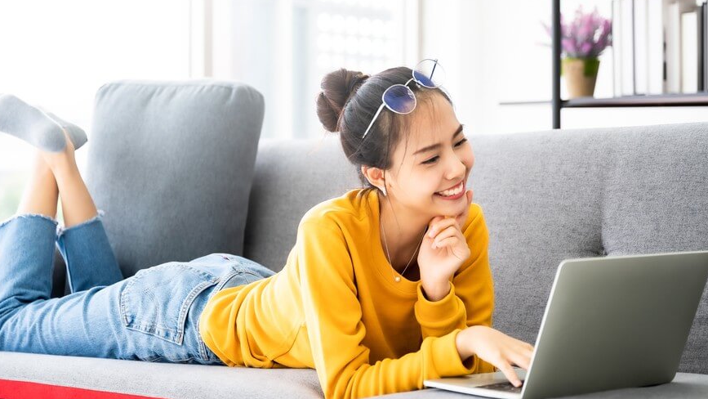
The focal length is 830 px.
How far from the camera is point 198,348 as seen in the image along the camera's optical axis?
167 centimetres

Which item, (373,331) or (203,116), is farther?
(203,116)

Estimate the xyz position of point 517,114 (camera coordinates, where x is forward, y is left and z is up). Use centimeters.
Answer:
(418, -82, 42)

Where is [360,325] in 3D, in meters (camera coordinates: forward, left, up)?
(1.35, -0.01, -0.20)

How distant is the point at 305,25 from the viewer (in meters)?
3.89

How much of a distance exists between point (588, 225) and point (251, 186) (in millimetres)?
971

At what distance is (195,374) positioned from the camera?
1.46m

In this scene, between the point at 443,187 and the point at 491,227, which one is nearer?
the point at 443,187

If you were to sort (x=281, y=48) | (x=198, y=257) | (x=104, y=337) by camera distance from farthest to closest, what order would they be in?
(x=281, y=48) → (x=198, y=257) → (x=104, y=337)

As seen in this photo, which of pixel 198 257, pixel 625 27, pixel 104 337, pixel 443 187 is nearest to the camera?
pixel 443 187

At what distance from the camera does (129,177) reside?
7.20ft

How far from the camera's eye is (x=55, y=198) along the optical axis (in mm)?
2069

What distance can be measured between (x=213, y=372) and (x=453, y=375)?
0.46m

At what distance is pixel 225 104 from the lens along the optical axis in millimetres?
2219

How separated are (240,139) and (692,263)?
1.32 m

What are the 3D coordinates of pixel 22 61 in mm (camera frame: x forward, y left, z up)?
(2800, 1109, 460)

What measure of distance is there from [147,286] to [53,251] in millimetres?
362

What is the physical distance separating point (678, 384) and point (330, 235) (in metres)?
0.58

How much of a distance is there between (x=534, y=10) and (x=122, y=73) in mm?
2056

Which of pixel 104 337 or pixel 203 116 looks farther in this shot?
pixel 203 116

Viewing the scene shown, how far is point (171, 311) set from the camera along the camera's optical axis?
172cm

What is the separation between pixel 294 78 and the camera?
12.6 feet

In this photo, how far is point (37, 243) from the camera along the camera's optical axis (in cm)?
197
